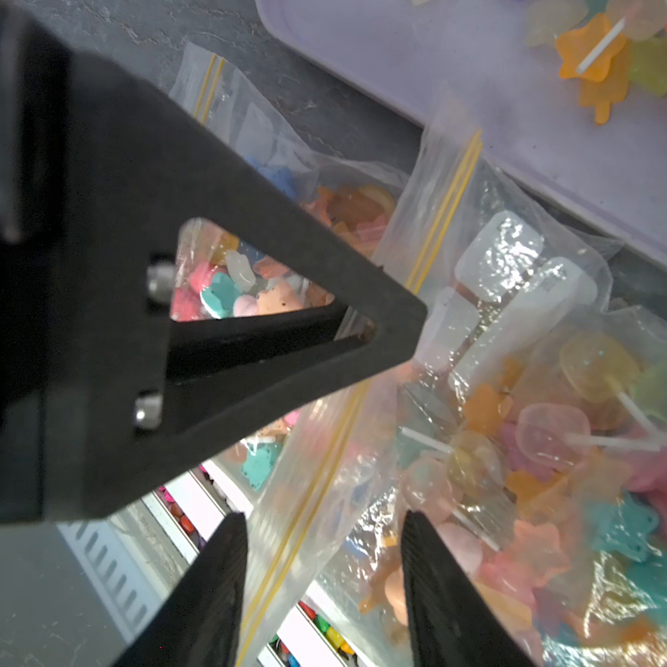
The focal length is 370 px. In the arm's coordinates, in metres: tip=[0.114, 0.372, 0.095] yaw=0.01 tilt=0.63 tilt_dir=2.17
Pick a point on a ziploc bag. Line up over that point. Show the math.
Ziploc bag: at (501, 272)
Spot straight below the gripper: (375, 471)
Offset right in the image ≈ 0.046 m
Offset up in the image ≈ 0.071 m
Image right, in the arm's axes = (cos(yaw), sin(yaw)) = (cos(0.01), sin(0.01)) = (1.000, 0.010)
Image up, in the arm's axes = (-sin(yaw), cos(yaw)) = (-0.010, 1.000)
Move = offset right × image right + offset up × image up = 0.046 × (1.000, 0.010) + 0.071 × (-0.010, 1.000) = (0.045, 0.071) m
Goal = tip + move = (0.114, 0.372) + (0.045, 0.071) = (0.159, 0.443) m
Length of the move = √(0.045² + 0.071²) = 0.084 m
Lined up to begin with (within 0.02 m)? 0.084 ≥ 0.02, so no
